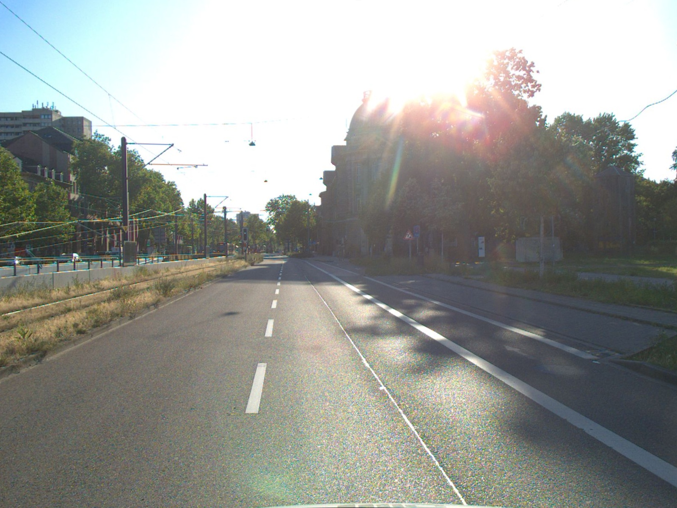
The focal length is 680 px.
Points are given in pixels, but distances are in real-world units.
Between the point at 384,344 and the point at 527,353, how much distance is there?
2.30m

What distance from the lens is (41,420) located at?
20.8 ft

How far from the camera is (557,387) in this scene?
7.78 meters

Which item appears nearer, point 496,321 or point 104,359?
point 104,359

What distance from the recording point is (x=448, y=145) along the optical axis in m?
59.1

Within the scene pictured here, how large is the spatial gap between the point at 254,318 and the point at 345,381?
7.25m

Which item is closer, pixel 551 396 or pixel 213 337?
pixel 551 396

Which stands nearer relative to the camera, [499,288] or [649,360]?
[649,360]

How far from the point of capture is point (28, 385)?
7.84 meters

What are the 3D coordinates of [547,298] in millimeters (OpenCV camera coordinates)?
(6016, 1217, 19500)

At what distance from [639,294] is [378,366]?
10584 millimetres

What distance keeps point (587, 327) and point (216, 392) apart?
852cm

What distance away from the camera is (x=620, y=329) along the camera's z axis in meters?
12.8

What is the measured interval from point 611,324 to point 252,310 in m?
8.54

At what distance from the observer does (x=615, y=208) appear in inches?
2770

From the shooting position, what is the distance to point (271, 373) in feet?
28.1

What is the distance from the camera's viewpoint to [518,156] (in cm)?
2533

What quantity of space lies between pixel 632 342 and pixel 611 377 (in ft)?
10.1

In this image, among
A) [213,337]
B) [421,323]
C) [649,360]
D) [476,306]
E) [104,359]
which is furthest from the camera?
[476,306]

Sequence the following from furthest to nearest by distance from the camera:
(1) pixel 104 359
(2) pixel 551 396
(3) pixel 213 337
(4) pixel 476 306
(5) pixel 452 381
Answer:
(4) pixel 476 306, (3) pixel 213 337, (1) pixel 104 359, (5) pixel 452 381, (2) pixel 551 396

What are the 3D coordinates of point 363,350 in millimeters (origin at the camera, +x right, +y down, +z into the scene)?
(385, 1435, 10640)

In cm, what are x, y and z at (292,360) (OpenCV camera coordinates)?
(-65, 143, 967)

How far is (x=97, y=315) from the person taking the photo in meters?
14.0
